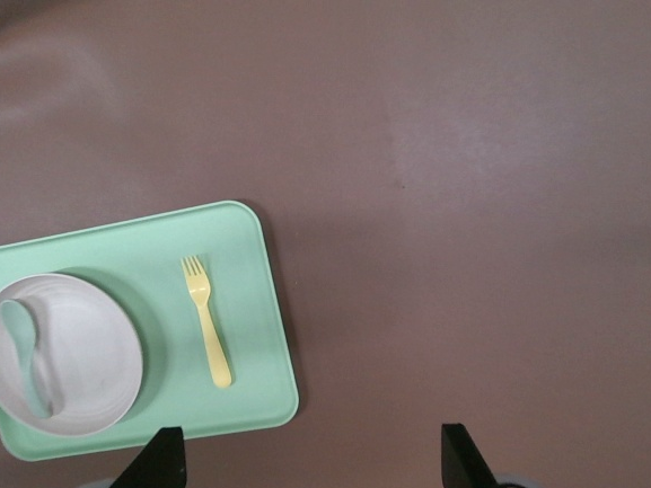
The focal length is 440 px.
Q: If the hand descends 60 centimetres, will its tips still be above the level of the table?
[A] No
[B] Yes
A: [A]
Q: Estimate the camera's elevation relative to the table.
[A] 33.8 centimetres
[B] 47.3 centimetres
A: [B]
